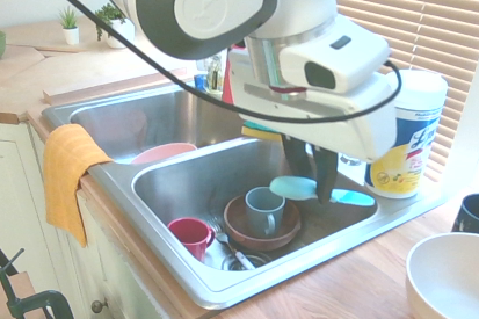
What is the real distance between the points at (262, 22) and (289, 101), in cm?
11.9
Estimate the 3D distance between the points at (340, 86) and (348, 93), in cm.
1.4
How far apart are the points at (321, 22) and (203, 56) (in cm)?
10.9
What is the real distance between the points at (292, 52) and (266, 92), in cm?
10.0
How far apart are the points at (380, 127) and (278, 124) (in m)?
0.128
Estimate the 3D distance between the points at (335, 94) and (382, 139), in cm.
6.0
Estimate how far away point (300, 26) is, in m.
0.382
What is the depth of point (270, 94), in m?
0.486
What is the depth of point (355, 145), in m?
0.427
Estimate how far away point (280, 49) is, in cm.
39.7
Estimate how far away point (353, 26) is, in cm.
40.7
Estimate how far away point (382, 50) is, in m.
0.384
